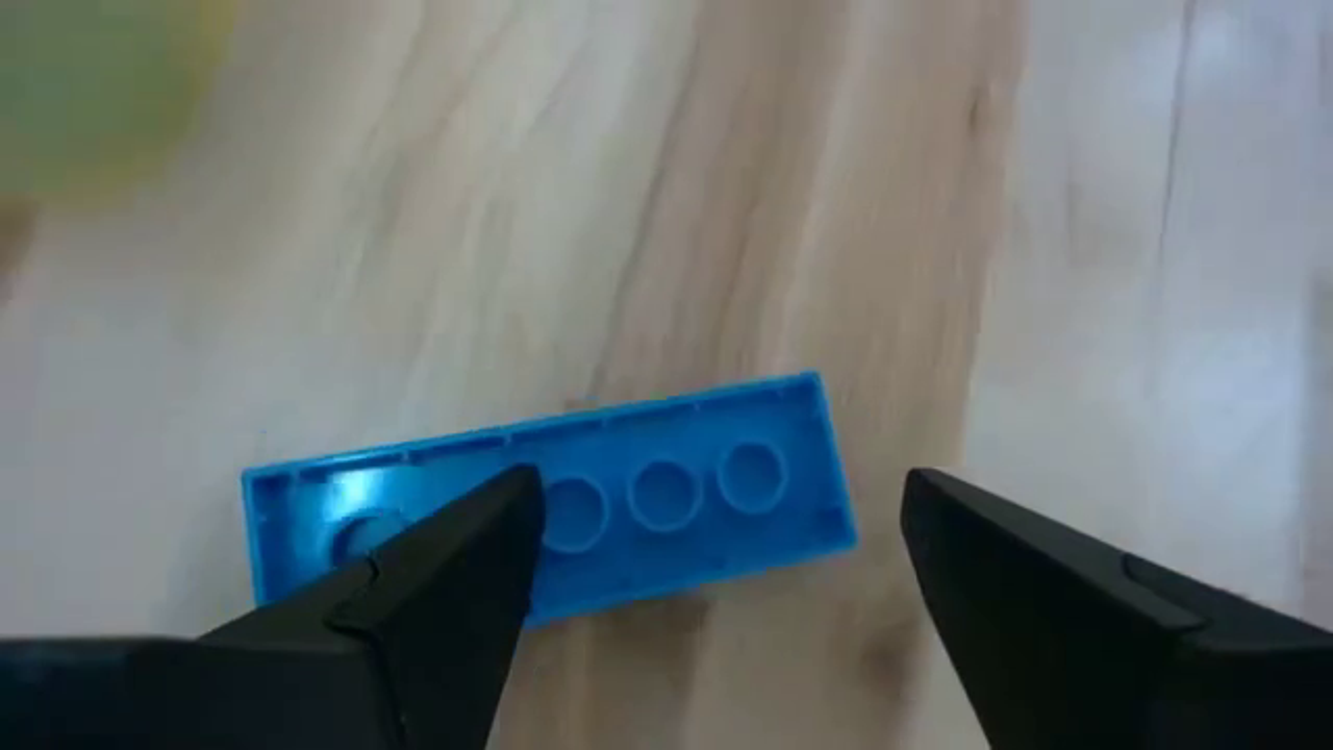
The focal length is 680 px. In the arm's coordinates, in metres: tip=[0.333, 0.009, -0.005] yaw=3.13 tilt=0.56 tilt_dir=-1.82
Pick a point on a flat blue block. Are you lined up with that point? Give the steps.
Flat blue block: at (555, 501)
Going straight down, the gripper lands at: (733, 498)
Error right in the picture ≈ -0.029 m
Error up in the picture ≈ 0.000 m
Picture right, in the arm's axes = (cos(yaw), sin(yaw)) = (cos(3.13), sin(3.13)) = (-1.000, 0.012)
Picture up, in the arm's axes = (-sin(yaw), cos(yaw)) = (-0.012, -1.000)
Move = error right · picture right + error up · picture up = -0.029 · (-1.000, 0.012) + 0.000 · (-0.012, -1.000) = (0.029, 0.000) m
Goal = tip + move = (0.333, 0.009) + (0.029, 0.000) = (0.362, 0.009) m
Distance to move = √(0.029² + 0.000²) = 0.029 m
Lined up (within 0.02 m)? 0.029 ≥ 0.02, so no
